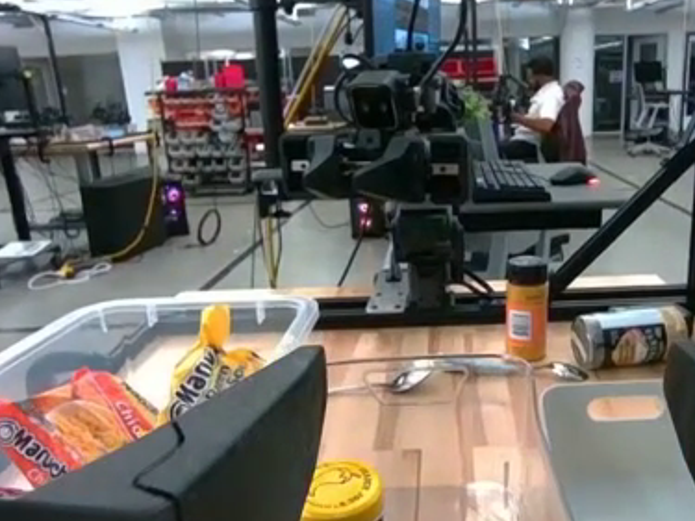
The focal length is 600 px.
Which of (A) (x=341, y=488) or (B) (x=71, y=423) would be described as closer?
(A) (x=341, y=488)

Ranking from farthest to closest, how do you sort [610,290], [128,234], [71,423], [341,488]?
[128,234] > [610,290] > [71,423] > [341,488]

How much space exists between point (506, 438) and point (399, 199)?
0.230m

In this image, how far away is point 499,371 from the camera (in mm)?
632

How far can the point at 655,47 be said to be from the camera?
166.06 inches

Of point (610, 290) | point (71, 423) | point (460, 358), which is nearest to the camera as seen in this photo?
point (71, 423)

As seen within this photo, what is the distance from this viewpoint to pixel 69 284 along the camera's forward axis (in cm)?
394.8

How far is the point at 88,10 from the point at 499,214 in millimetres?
4608

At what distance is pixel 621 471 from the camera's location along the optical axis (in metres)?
0.438

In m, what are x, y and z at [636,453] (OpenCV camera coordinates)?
(0.224, 0.150, 0.436)

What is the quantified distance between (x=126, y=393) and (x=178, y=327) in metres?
0.083

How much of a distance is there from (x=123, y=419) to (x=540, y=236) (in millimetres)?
1004

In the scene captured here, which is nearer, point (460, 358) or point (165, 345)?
point (165, 345)

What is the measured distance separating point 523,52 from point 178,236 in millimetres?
2937

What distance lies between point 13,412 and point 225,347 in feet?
0.476

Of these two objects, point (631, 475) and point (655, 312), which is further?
point (655, 312)

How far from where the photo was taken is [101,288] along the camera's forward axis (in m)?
3.785

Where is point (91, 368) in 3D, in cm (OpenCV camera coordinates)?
(-18.4, 7.9, 47.3)

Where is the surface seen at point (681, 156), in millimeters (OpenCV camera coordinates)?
(414, -130, 692)

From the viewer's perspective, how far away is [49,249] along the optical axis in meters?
4.338

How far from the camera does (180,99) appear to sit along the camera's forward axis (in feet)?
15.636

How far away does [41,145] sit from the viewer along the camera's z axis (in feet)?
14.691

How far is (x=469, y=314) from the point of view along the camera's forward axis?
2.526 feet
